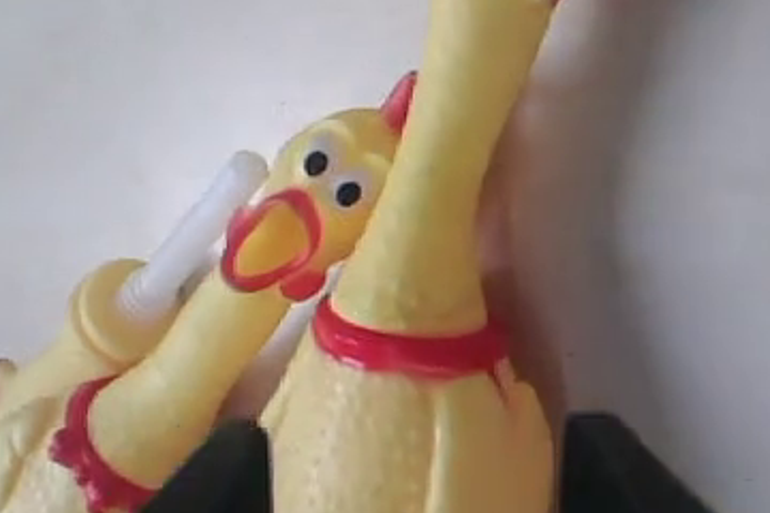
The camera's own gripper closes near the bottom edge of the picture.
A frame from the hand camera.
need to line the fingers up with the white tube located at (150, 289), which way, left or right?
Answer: left
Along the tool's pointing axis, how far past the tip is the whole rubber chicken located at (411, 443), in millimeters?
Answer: 96 mm
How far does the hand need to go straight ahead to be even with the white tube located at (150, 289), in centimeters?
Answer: 21.9 cm
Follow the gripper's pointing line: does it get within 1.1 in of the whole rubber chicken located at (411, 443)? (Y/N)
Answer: N
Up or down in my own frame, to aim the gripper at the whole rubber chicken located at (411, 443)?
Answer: down
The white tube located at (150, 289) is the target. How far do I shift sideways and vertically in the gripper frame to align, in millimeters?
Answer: left by 86 mm, then down by 74 mm
